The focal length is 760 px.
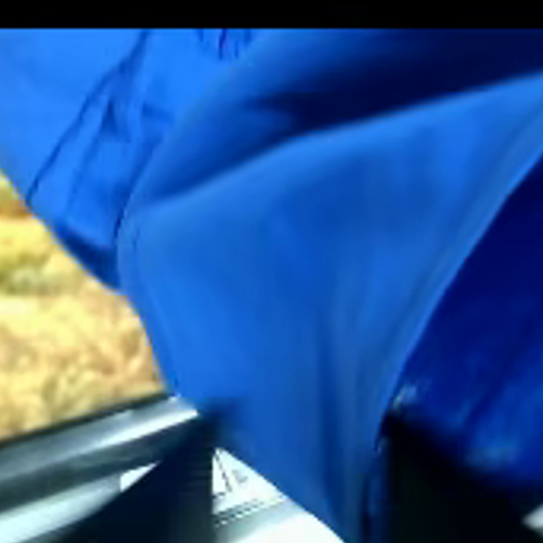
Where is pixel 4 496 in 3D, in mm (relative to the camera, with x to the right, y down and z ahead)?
(-103, 87, 292)

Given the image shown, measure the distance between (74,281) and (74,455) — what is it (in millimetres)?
71

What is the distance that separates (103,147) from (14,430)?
0.11m

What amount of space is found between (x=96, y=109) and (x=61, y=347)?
0.298 feet

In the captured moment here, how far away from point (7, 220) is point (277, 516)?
0.573 feet

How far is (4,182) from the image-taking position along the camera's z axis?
0.26 m

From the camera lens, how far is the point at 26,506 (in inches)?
11.66

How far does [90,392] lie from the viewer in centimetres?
29.6

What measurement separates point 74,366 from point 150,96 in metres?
0.11

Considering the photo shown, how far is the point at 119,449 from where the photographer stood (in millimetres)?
304

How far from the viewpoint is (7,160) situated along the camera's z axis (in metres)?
0.26

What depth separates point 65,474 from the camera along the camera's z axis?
299mm

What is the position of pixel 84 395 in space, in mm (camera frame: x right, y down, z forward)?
(-73, 48, 296)

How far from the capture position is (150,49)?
0.844 ft

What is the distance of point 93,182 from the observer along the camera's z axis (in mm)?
265

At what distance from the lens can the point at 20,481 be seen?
29.3 cm

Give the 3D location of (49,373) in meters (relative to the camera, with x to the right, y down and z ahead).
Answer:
(-0.084, 0.039, 0.289)

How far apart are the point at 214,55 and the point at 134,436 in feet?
0.49
